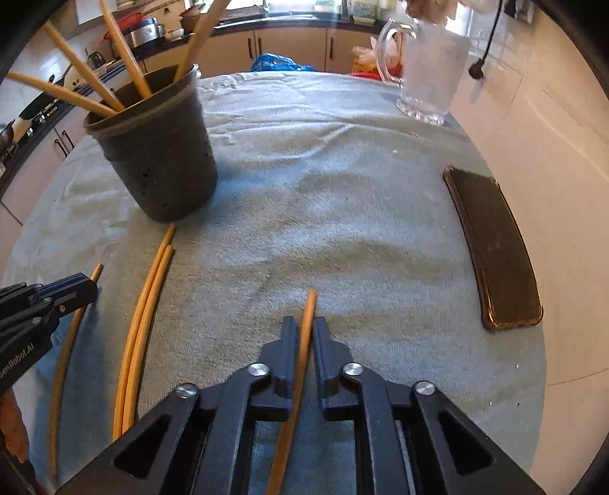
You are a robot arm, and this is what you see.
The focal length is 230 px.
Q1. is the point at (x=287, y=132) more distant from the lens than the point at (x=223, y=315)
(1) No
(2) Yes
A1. 2

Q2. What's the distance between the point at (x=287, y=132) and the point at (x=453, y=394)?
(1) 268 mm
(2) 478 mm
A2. 1

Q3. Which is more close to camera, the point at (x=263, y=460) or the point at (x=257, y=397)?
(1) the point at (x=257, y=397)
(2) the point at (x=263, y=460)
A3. 1

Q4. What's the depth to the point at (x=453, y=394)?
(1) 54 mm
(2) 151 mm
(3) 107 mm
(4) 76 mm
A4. 3

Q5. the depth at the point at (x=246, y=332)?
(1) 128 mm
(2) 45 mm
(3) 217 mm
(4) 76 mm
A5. 1

